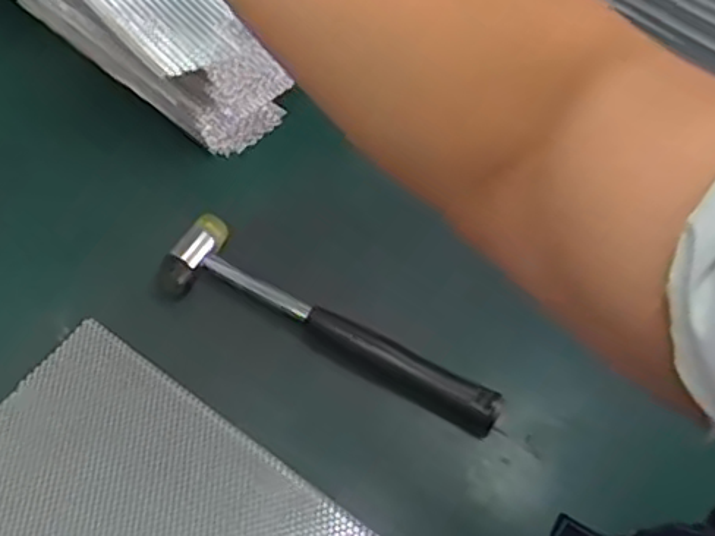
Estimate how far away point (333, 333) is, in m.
0.537
